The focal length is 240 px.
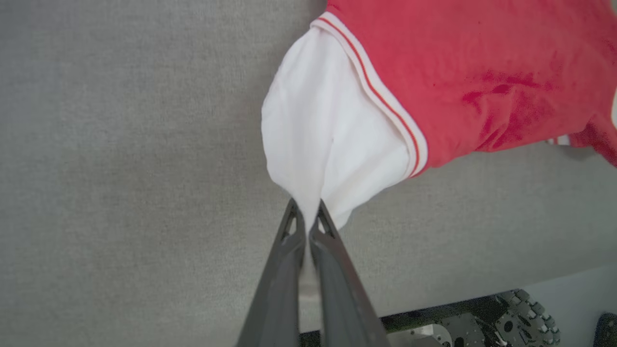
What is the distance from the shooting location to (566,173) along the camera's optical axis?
0.235 m

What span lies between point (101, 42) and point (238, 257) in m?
0.203

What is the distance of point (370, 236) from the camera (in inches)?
8.46

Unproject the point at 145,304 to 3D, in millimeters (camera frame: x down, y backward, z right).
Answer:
(110, -188, -131)

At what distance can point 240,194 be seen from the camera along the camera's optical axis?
0.654 ft

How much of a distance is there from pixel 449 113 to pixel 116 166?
0.884 feet

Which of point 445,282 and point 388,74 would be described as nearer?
point 388,74

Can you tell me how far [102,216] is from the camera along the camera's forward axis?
18.3cm

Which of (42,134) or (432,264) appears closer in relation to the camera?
(42,134)

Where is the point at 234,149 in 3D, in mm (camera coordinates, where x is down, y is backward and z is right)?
(-15, -197, -61)

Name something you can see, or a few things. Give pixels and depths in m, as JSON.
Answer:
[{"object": "garment", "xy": [434, 76], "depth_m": 0.195}]

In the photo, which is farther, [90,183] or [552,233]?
[552,233]

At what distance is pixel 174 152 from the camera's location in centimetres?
18.9

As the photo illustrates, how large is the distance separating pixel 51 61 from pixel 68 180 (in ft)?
0.308

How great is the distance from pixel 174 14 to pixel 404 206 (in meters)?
0.251

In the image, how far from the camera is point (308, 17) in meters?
0.198

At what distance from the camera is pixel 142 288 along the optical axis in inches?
7.41

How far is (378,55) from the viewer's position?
183mm
